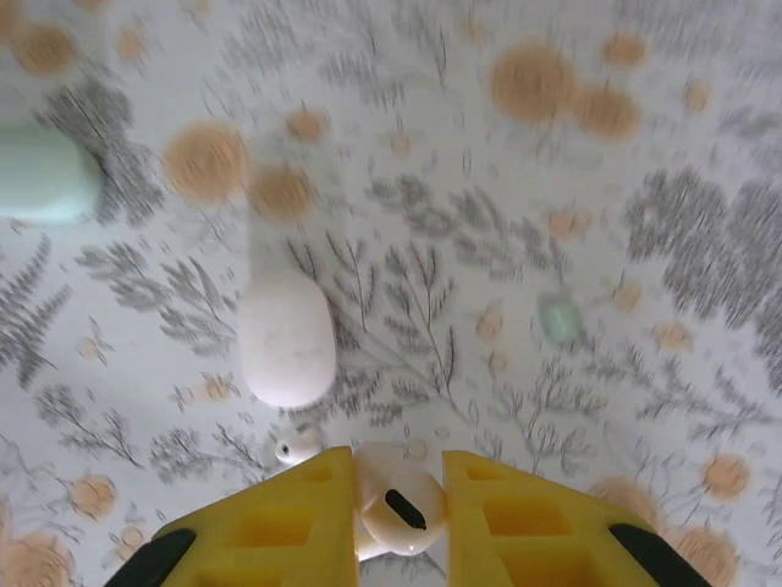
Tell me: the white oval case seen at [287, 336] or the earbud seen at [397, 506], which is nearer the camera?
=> The earbud
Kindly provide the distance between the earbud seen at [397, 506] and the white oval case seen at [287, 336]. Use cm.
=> 12.5 cm
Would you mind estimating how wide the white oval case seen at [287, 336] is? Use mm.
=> 39 mm
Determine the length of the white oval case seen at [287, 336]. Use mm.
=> 58 mm
